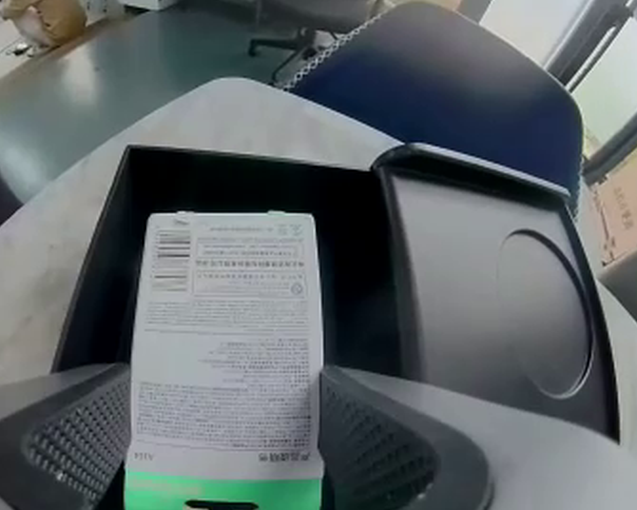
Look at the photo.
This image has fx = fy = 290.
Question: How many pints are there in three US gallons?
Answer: There are 24 US pints in three US gallons, since each gallon holds 8 pints.

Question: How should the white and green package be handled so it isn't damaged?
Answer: Grip it gently by its sides so the packaging doesn't get crushed or bent.

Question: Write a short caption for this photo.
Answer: Gripper holding a package over a black box

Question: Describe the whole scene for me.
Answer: A gripper with two dark, textured fingers holds a white package with a green end, covered in printed text and a barcode. Below it, an open black container and a dark grey piece with a round recess sit on a light table. A dark blue chair stands behind the table, and part of an office chair can be seen farther back on the floor.

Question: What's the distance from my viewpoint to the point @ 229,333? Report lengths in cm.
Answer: 9.7 cm

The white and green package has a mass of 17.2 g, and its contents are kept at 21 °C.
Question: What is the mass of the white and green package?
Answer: 17.2 g

